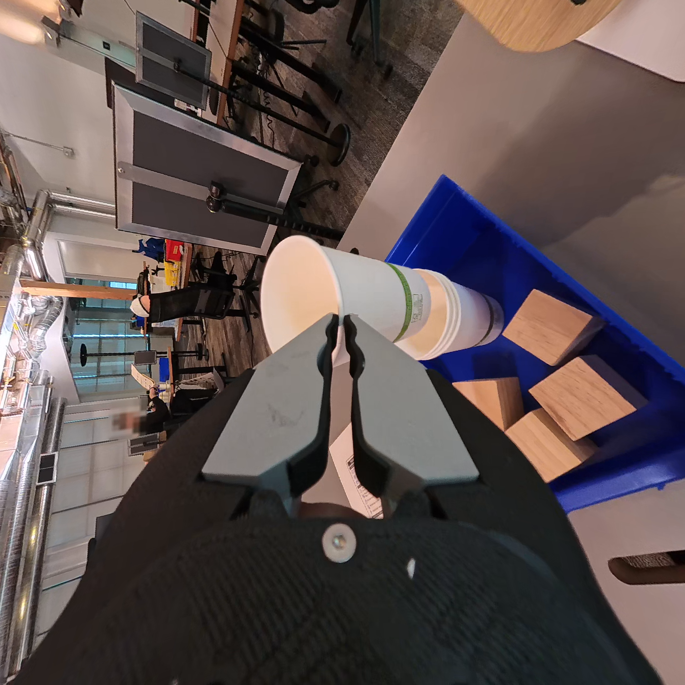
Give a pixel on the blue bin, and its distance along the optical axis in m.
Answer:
(478, 237), 0.356 m

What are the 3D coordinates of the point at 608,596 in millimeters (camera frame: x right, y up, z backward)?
(243, -232, -262)

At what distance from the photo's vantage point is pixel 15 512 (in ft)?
14.89

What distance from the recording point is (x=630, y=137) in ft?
0.81

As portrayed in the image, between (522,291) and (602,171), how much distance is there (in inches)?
4.73

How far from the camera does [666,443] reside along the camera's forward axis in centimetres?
21.8

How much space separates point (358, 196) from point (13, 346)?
21.316 feet

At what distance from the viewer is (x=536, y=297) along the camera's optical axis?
259 millimetres

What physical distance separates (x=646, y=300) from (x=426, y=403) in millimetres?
284

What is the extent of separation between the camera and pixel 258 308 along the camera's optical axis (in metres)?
2.96

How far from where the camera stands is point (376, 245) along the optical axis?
0.51 metres

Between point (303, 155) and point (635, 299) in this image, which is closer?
point (635, 299)

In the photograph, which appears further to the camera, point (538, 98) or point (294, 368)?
point (538, 98)

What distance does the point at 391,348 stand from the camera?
106 mm

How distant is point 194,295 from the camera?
98.98 inches

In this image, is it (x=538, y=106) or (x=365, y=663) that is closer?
(x=365, y=663)

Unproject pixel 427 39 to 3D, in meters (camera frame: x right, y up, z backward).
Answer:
(0.391, 1.398, -1.326)

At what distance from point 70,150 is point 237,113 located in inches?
142.20

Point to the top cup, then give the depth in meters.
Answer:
(355,296), 0.161 meters
